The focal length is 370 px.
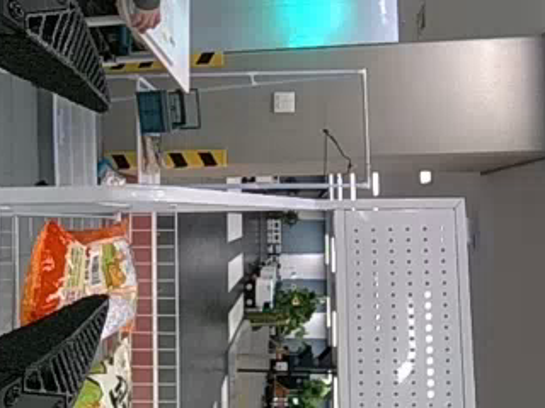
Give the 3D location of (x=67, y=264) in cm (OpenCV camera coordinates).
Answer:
(-20.4, 6.0, 35.6)

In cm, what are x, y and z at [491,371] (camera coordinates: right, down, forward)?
(167.1, 128.4, 287.8)

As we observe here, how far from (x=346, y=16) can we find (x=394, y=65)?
0.574 metres

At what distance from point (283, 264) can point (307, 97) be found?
7767 millimetres

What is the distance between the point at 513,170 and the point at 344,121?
1.265 meters

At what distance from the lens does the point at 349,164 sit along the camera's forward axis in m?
2.196

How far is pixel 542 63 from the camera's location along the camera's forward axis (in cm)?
213.5

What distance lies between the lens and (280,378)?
7041mm

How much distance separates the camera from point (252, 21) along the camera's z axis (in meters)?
2.497

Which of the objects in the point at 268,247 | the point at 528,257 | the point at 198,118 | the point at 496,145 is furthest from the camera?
the point at 268,247

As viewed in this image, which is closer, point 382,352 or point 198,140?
point 382,352

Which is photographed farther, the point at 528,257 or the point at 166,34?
the point at 528,257

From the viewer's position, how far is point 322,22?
2.480 metres

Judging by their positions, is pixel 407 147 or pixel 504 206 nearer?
pixel 407 147

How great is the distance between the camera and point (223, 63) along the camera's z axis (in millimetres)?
2267

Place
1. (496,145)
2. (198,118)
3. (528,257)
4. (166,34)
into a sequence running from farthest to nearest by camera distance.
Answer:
1. (528,257)
2. (496,145)
3. (198,118)
4. (166,34)

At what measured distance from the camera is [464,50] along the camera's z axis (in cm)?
216.2

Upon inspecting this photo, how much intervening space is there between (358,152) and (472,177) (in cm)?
144.9

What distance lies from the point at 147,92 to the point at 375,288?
61.04 inches

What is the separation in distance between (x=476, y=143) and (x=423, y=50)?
0.624 meters

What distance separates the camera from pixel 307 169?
2.448 m

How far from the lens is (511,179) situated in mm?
2555

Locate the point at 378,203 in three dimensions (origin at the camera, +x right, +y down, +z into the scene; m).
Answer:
(0.158, -0.001, 0.559)
